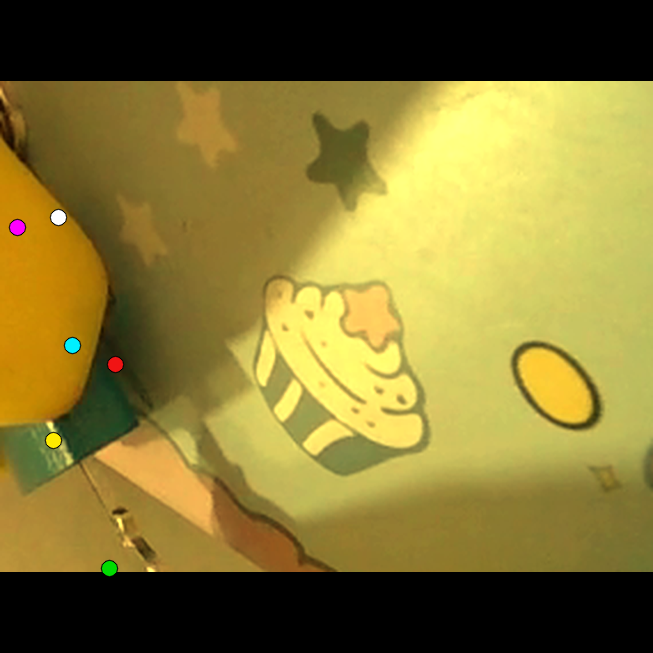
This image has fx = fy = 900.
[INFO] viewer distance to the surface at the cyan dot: 8 centimeters.
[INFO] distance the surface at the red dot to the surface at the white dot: 2 centimeters.
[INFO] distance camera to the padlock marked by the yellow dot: 8 centimeters.
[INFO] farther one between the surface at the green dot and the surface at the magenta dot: The surface at the green dot.
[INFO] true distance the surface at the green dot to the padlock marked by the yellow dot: 9 centimeters.
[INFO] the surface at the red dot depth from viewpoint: 9 centimeters.
